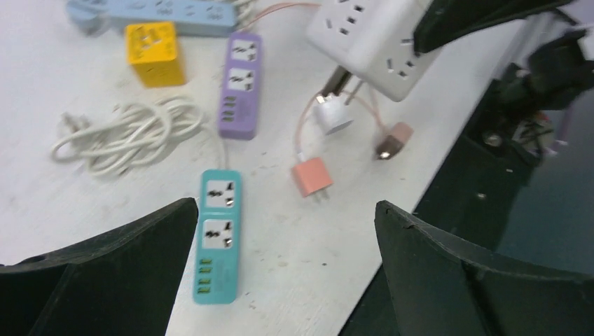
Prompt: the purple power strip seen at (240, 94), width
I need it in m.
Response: 0.050m wide.

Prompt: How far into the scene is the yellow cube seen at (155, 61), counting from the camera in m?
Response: 0.381m.

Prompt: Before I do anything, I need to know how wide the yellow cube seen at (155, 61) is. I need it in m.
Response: Around 0.064m, I'd say.

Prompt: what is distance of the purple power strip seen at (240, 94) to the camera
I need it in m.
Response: That's 0.420m.

